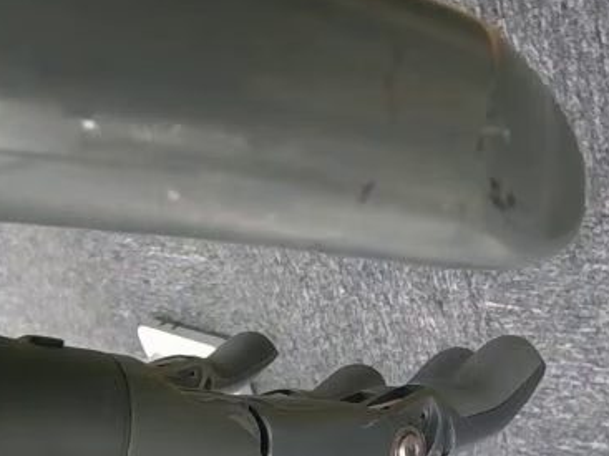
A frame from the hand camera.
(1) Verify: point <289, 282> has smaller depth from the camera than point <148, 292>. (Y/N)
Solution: Y
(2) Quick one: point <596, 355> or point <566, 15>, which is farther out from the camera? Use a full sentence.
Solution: Of point <566, 15> and point <596, 355>, the more distant from the viewpoint is point <596, 355>.
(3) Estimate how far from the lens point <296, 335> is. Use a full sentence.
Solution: The camera is separated from point <296, 335> by 120.8 cm.
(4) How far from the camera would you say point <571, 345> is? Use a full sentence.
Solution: The camera's distance to point <571, 345> comes out to 82.0 cm.
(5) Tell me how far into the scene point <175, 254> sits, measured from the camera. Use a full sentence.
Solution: The estimated depth of point <175, 254> from the camera is 134.4 cm.
